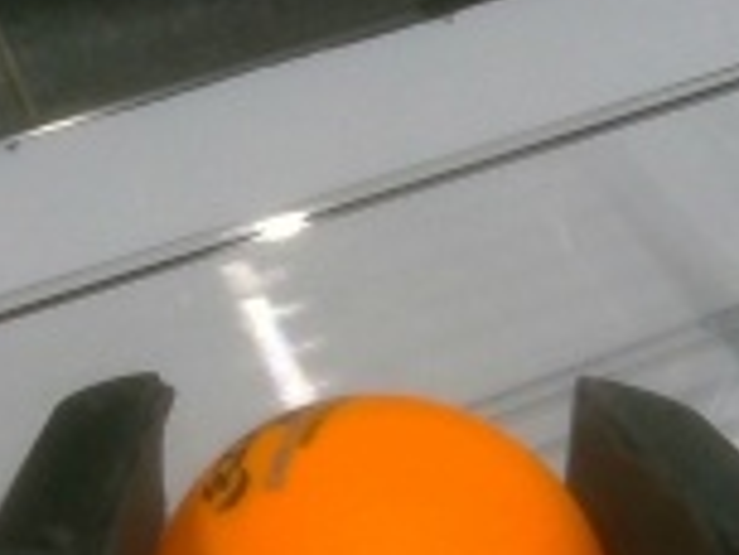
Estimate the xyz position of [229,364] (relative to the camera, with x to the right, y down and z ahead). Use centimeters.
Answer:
(-3.0, 1.9, 22.3)

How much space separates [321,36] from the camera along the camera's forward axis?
1.35m

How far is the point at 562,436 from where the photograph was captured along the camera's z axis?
8.59 inches

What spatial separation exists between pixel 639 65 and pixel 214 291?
5.45 inches

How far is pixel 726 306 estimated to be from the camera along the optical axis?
0.789ft

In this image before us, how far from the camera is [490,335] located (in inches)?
9.14

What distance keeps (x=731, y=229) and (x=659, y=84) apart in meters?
0.06

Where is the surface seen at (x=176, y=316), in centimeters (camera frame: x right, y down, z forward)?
(-4.3, 0.9, 23.0)

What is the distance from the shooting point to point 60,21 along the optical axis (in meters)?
1.33

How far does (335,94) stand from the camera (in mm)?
286

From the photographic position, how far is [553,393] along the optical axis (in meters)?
0.22

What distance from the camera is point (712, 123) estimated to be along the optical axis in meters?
0.28

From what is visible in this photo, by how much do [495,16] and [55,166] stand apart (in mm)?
130

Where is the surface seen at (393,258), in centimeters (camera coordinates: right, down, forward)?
(0.5, -0.4, 24.4)

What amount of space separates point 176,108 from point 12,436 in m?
0.11

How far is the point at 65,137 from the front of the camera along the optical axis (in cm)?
27.0
